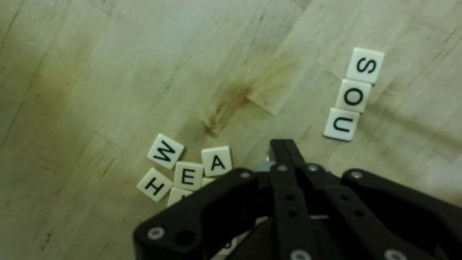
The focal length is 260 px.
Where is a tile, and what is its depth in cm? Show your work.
Pixel: (166, 150)
Edges: (152, 144), (178, 158)
Size in the image = sqrt((178 - 152)**2 + (158 - 144)**2) = 30 px
True size ~ 1.9 cm
Depth = focal length * true size / size in the image = 260 * 1.9 / 30 = 16.5 cm
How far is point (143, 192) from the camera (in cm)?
18.2
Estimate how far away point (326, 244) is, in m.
0.083
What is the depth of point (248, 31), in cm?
15.8
